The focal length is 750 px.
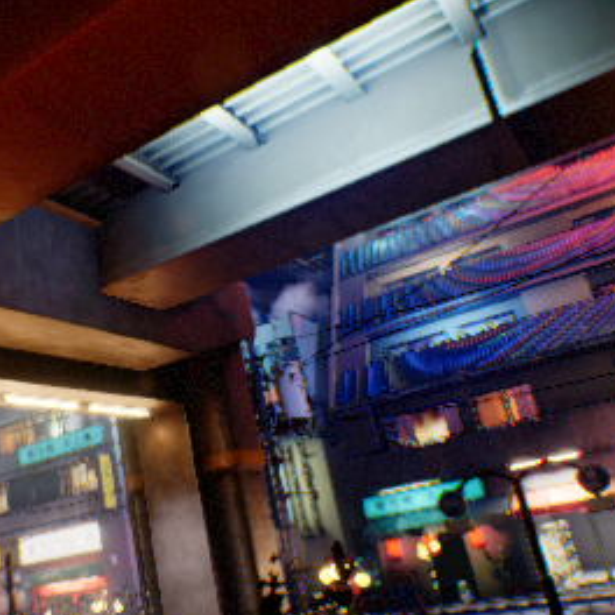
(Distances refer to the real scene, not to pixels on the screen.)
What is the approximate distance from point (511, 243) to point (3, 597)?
2975 centimetres

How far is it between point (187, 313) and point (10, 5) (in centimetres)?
900

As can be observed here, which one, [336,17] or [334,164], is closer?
[336,17]

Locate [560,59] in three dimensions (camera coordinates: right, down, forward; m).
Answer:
(3.17, -3.25, 10.66)

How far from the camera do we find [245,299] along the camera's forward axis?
18.7 metres

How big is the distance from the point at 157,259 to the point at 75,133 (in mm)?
4572

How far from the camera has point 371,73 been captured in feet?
38.5

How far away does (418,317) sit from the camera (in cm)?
3072

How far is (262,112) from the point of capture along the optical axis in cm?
1198

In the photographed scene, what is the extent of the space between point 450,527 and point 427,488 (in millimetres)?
12698

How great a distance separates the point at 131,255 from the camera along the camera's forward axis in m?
13.1

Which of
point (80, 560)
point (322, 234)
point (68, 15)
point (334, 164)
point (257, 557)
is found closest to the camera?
point (68, 15)

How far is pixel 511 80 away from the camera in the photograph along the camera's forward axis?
10875mm

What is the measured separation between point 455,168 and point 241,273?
171 inches

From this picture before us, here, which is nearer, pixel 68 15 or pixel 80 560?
pixel 68 15

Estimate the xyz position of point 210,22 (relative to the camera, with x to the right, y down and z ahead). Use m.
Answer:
(-1.00, -2.81, 7.33)

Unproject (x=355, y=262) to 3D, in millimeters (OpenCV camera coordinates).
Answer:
(1839, -2062, 35020)

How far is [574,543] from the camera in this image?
105 ft

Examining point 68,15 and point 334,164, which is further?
point 334,164

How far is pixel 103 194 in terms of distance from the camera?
1311 centimetres

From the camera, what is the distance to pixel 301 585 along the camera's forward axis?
19781mm

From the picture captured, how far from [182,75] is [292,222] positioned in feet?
15.6

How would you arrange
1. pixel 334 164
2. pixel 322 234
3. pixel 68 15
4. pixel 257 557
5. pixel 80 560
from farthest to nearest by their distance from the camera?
pixel 80 560 > pixel 257 557 > pixel 322 234 > pixel 334 164 > pixel 68 15
